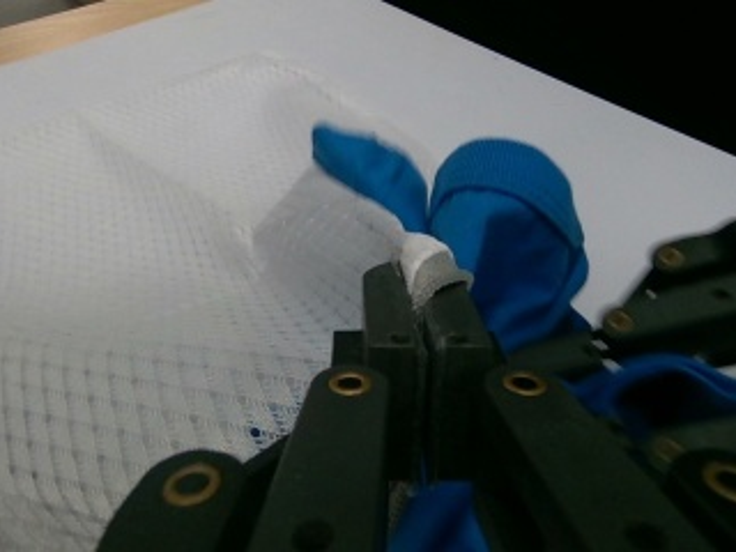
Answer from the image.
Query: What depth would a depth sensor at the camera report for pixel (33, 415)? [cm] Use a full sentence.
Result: The distance between the lens and pixel (33, 415) is 18 centimeters.
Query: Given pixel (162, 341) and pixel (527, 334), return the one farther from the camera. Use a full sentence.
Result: Given pixel (162, 341) and pixel (527, 334), the farther one from the lens is pixel (162, 341).
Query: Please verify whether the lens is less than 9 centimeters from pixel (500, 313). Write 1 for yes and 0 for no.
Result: 0
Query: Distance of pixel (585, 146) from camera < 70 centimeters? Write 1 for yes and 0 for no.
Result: 1
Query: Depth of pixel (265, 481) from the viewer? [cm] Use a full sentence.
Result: Measured from the camera, pixel (265, 481) is 6 centimeters away.
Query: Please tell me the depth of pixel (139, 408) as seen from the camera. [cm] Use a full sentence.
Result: Pixel (139, 408) appears at a camera distance of 19 centimeters.
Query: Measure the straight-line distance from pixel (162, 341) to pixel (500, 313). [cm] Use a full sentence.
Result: The real-world distance between pixel (162, 341) and pixel (500, 313) is approximately 14 centimeters.
